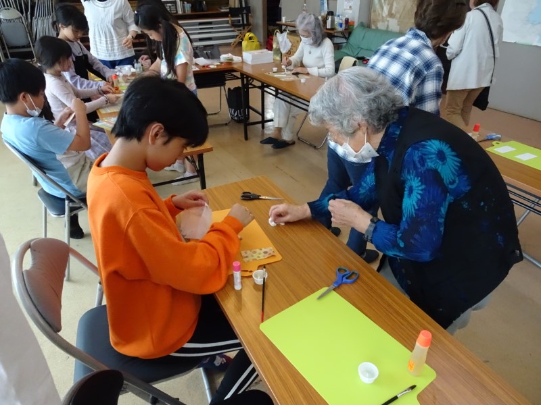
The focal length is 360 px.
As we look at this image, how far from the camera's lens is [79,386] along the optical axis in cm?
59

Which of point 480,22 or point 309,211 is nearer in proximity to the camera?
point 309,211

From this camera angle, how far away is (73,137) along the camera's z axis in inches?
75.4

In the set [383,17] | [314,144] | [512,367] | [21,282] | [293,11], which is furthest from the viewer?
[293,11]

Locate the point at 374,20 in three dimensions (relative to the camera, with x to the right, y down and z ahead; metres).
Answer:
(1.80, -3.13, 6.26)

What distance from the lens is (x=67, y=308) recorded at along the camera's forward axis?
199 centimetres

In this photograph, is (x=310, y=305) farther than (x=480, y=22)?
No

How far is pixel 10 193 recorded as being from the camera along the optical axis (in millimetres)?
3113

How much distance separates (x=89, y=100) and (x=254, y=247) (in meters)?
2.41

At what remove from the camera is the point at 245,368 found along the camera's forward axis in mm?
1156

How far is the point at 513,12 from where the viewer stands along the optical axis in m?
4.49

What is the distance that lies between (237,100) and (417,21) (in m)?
2.83

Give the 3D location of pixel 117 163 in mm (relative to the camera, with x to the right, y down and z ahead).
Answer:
(-411, -104, 977)

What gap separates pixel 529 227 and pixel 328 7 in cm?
590

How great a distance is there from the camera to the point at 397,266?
1.33m

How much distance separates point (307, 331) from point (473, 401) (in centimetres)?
38

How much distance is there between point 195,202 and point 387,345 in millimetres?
817

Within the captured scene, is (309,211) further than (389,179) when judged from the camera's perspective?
Yes

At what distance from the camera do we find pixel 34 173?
1849 mm

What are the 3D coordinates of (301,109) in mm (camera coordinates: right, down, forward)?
(300, -894, 3475)

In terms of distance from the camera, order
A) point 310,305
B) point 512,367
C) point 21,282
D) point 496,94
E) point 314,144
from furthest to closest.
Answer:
1. point 496,94
2. point 314,144
3. point 512,367
4. point 310,305
5. point 21,282

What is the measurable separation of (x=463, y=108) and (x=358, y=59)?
9.11 ft

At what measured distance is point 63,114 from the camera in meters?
2.23
